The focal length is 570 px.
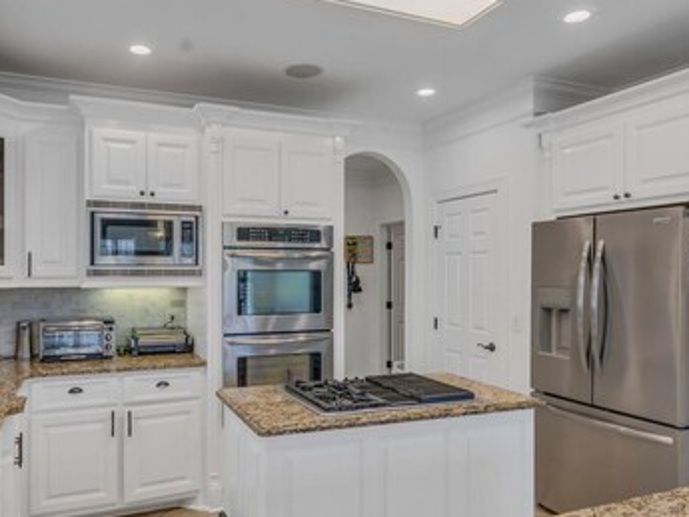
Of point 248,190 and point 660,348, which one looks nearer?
point 660,348

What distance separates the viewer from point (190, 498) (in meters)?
3.25

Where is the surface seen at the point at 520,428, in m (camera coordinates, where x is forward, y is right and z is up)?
(2.33, 0.69, -0.68)

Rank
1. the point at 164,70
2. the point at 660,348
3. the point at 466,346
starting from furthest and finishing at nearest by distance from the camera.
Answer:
the point at 466,346, the point at 164,70, the point at 660,348

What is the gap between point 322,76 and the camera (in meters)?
3.61

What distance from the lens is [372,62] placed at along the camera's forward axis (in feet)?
11.1

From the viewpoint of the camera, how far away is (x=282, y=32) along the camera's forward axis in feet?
9.59

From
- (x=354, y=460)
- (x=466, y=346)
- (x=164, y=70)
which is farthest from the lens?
(x=466, y=346)

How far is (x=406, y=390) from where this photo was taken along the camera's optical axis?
93.4 inches

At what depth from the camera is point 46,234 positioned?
321cm

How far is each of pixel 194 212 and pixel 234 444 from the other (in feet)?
5.38

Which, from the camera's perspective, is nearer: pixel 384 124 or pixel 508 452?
pixel 508 452

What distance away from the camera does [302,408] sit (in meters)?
2.13

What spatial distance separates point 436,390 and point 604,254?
132 centimetres

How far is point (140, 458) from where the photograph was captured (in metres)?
3.08

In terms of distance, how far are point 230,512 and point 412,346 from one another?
105 inches

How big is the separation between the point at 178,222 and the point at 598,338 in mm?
2393

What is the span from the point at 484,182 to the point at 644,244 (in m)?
1.41

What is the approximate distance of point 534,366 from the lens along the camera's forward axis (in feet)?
11.5

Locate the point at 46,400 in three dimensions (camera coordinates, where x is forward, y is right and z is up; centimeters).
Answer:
(284, -158, -75)

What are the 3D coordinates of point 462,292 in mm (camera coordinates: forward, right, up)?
(4337, 854, -258)

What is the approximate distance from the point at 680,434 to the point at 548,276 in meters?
1.04
